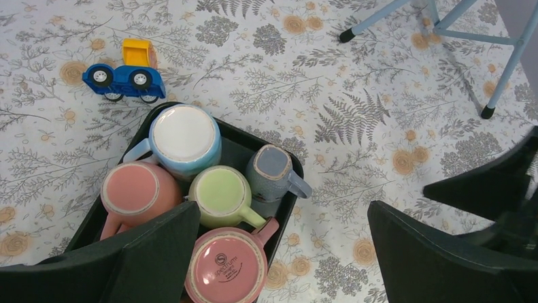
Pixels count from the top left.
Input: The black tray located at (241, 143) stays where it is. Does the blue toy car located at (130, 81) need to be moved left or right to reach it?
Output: right
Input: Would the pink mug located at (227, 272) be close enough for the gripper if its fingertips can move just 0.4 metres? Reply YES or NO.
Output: YES
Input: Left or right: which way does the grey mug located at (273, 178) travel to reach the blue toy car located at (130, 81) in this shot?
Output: left
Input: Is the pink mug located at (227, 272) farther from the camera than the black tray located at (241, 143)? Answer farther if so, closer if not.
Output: closer
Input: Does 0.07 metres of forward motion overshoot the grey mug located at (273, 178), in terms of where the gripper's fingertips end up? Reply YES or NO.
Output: NO
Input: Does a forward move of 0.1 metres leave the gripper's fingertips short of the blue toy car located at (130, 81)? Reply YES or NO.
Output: YES
